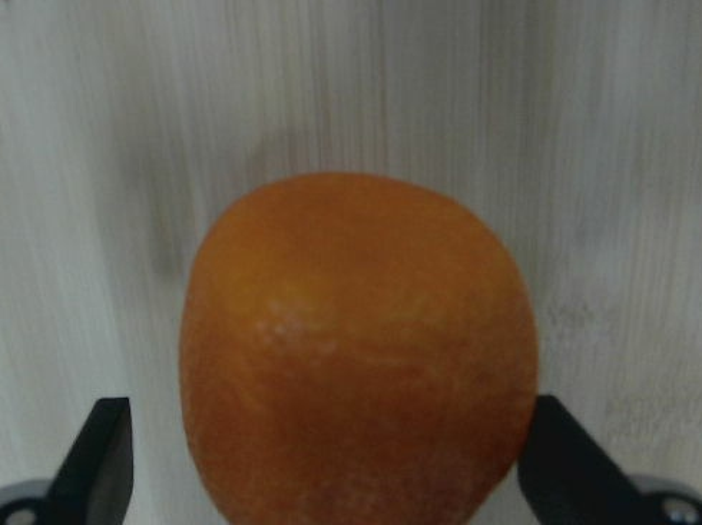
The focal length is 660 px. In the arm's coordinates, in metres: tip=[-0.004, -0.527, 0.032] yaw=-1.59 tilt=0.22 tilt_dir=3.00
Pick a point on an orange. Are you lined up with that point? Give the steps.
Orange: pixel (360, 342)
Spot straight below the gripper: (314, 357)
Error right in the picture ≈ 0.005 m
Error up in the picture ≈ 0.044 m
Picture right, in the arm's axes = (cos(yaw), sin(yaw)) = (cos(-1.59), sin(-1.59)) = (-0.019, -1.000)
Picture up, in the arm's axes = (-sin(yaw), cos(yaw)) = (1.000, -0.019)
Move = error right × picture right + error up × picture up = 0.005 × (-0.019, -1.000) + 0.044 × (1.000, -0.019) = (0.044, -0.006) m
Goal = tip + move = (-0.004, -0.527) + (0.044, -0.006) = (0.040, -0.533) m
Length of the move = √(0.044² + (-0.006)²) = 0.044 m
Lined up (within 0.02 m)? 0.044 ≥ 0.02, so no
